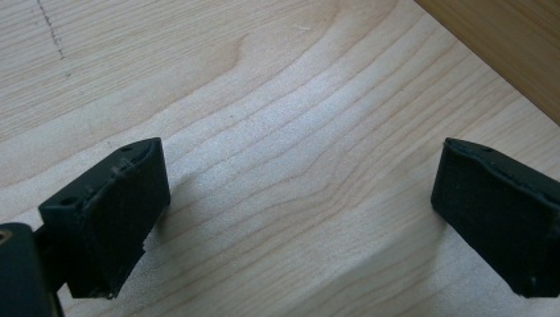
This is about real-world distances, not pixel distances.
The distance from the spot at pixel (439, 44) to the spot at pixel (338, 167) is 0.074 metres.
Relative to the camera, the spot at pixel (8, 205) sits at a depth of 0.095 metres.
The spot at pixel (313, 296) is at a depth of 0.085 metres.
Measured from the camera, the spot at pixel (338, 167) is 0.100 metres away.
